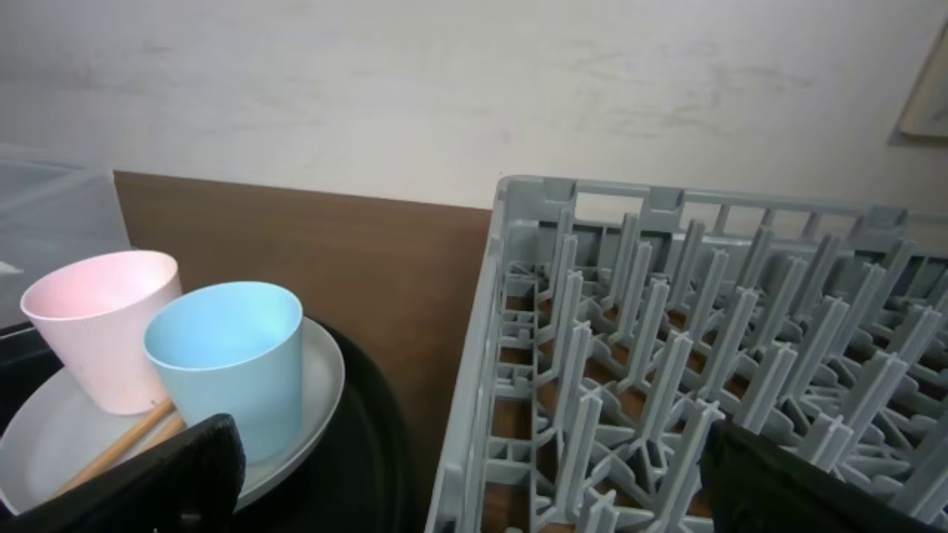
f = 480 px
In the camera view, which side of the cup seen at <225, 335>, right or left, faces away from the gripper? left
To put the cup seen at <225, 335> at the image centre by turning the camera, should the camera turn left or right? left
